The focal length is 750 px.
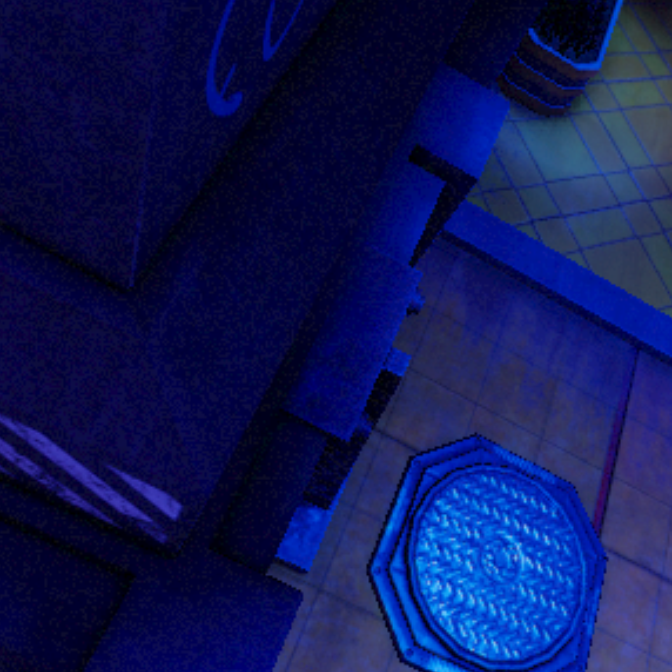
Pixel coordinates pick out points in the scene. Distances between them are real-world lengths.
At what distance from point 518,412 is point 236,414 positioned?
202 inches

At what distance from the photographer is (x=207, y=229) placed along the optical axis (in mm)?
2156

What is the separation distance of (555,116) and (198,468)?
788cm

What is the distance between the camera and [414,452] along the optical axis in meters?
6.48

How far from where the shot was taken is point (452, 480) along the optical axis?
6.33m

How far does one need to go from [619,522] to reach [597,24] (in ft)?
18.8

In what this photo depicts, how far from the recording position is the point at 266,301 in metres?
2.35

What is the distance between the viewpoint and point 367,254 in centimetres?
403

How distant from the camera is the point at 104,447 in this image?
7.07 feet

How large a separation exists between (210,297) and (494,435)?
5.06 meters

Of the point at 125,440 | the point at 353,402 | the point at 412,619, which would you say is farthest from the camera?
the point at 412,619

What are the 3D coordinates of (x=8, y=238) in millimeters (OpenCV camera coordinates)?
(-800, -243, 1956)

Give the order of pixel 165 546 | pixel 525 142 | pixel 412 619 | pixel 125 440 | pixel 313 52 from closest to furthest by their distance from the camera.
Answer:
pixel 125 440, pixel 313 52, pixel 165 546, pixel 412 619, pixel 525 142

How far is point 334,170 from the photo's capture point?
2625mm

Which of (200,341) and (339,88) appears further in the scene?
(339,88)

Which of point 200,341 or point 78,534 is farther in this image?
point 78,534

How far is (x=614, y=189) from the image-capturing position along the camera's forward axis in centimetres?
852

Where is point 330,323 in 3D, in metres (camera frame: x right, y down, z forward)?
(-0.01, -0.07, 3.78)

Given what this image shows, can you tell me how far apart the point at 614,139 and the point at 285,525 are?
7400 mm

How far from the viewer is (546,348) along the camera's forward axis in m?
7.36

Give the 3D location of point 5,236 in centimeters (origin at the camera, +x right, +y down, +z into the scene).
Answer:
(-81, -25, 196)

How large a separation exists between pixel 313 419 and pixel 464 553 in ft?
10.3

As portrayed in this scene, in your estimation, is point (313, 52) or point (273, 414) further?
point (273, 414)
